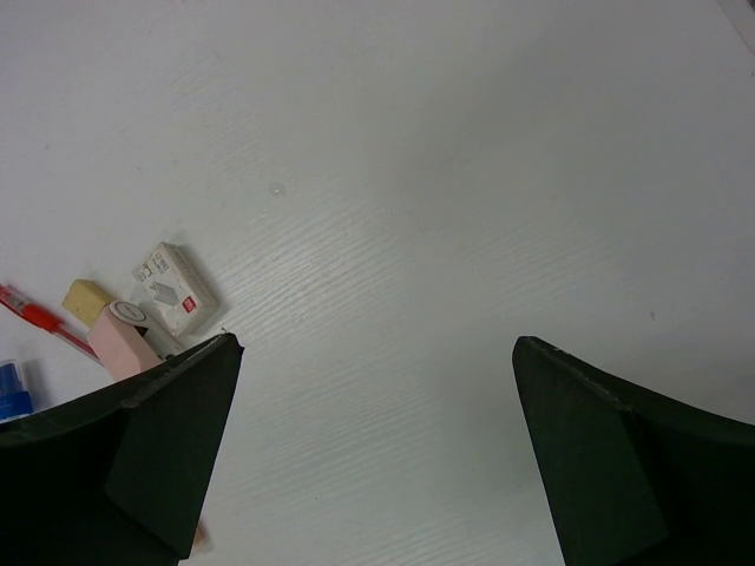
- fingertips to the red pen @ (32, 313) along approach axis: 11 centimetres.
- forward TCP travel left to the white eraser @ (184, 303): 9 centimetres.
- fingertip-to-white eraser @ (184, 303) lateral offset: Left 12 centimetres.
- the red pen @ (32, 313) left/right of gripper: Left.
